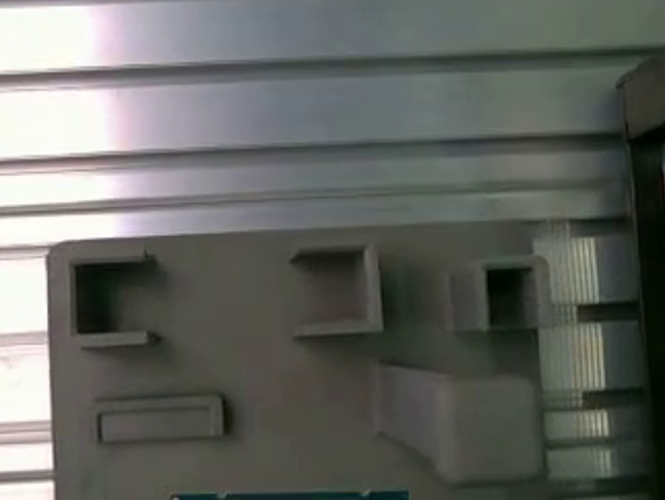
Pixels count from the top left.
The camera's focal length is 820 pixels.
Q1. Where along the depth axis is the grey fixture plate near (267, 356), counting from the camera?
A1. Maybe 36.0 cm.

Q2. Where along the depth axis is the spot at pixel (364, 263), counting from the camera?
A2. Maybe 33.2 cm.

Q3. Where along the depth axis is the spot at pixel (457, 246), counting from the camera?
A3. Maybe 37.7 cm.

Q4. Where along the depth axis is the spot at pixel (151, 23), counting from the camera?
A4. Maybe 37.3 cm.

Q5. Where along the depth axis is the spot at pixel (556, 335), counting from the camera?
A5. Maybe 38.5 cm.

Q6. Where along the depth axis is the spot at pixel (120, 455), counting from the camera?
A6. Maybe 34.6 cm.

